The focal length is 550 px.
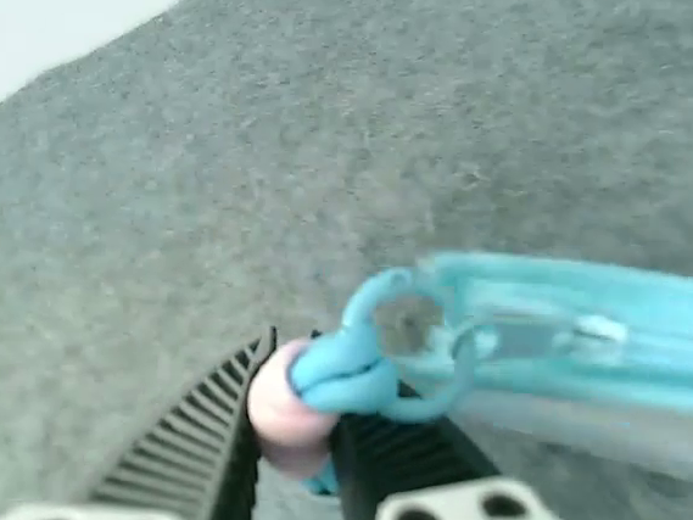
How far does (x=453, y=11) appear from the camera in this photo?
250 mm

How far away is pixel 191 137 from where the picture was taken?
0.272 metres

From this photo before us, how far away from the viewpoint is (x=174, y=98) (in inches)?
11.12

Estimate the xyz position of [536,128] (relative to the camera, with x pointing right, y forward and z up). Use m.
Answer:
(0.077, 0.225, 0.054)

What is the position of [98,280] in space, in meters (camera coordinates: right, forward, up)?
(-0.120, 0.265, -0.010)

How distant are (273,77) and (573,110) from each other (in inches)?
5.44

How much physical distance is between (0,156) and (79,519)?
0.974 feet

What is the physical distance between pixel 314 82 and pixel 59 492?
0.218 m

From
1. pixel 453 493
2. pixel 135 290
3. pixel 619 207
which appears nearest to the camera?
pixel 453 493

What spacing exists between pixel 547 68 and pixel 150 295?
0.201 m

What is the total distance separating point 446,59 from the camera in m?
0.245

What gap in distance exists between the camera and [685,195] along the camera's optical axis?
0.665ft

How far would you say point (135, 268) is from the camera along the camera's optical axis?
26.0 cm

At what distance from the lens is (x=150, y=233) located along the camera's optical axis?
10.38 inches

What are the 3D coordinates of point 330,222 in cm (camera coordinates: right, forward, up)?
(-0.7, 23.8, 1.6)

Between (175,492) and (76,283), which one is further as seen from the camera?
(76,283)

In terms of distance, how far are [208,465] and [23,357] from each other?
224 mm

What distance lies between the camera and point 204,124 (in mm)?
272

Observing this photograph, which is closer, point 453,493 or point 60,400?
point 453,493

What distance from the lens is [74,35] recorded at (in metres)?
0.322

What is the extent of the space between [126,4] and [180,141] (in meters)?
0.106

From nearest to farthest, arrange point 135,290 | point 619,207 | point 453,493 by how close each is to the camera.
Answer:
point 453,493 < point 619,207 < point 135,290
